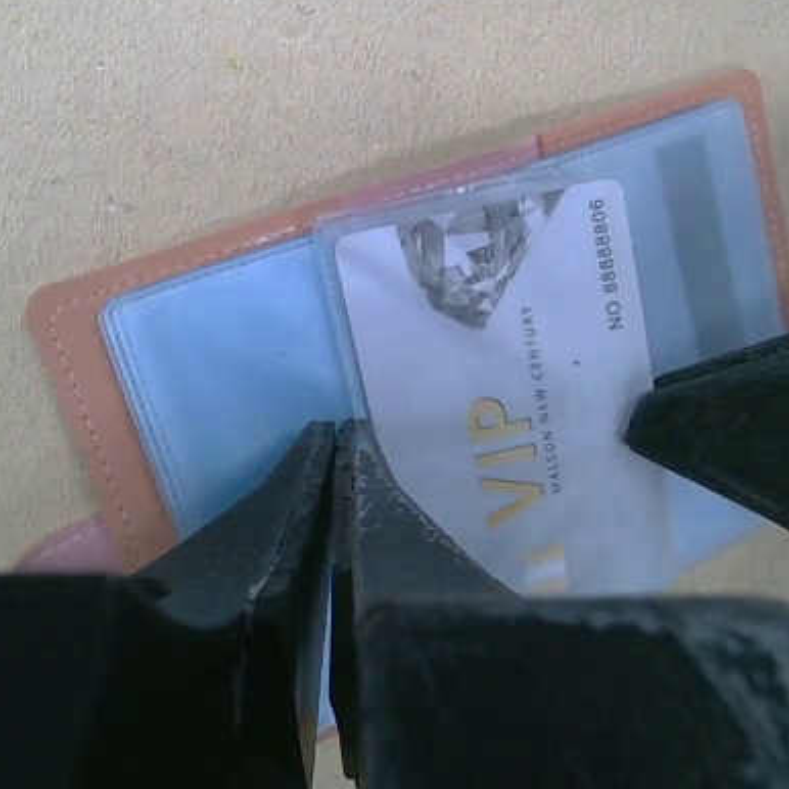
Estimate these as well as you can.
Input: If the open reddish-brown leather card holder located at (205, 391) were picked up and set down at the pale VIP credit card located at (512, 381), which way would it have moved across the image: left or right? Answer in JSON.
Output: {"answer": "right"}
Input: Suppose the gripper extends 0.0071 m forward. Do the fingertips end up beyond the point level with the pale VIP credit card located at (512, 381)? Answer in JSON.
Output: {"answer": false}
